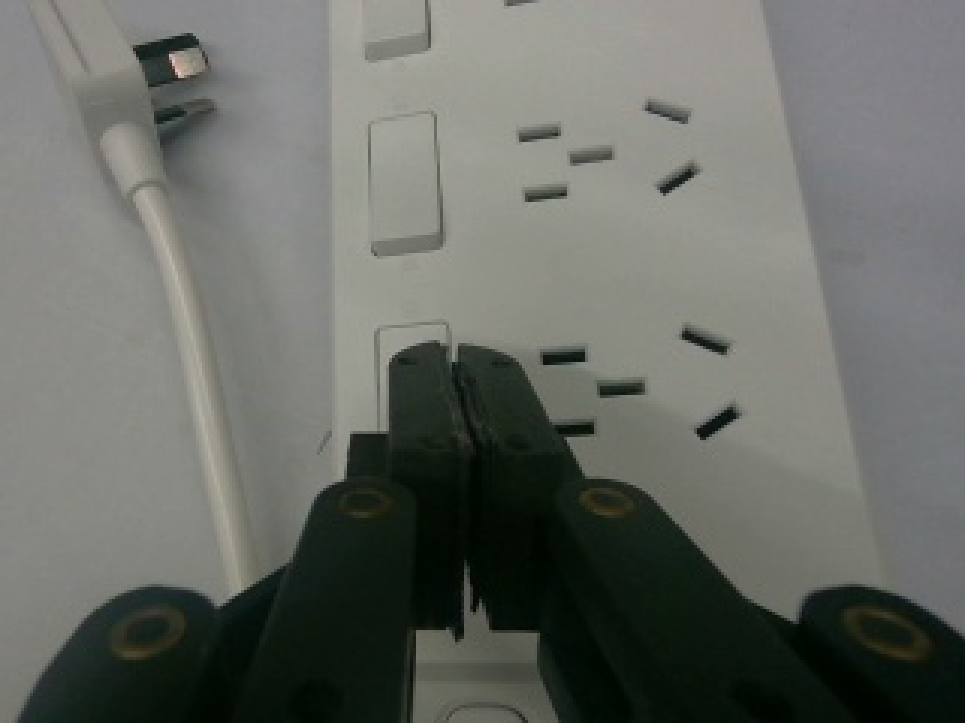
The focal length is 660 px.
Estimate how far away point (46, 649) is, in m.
0.148
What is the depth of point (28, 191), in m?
0.181
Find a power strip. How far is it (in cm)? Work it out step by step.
Pixel: (571, 233)
Opposite edges: (336, 307), (824, 307)
Span in the image = 824 - 336 = 488 px
Physical span ≈ 8.4 cm
Depth = focal length * physical span / span in the image = 660 * 8.4 / 488 = 11.4 cm
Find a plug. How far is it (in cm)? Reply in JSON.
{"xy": [110, 73], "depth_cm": 14.2}
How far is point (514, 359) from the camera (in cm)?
11.0
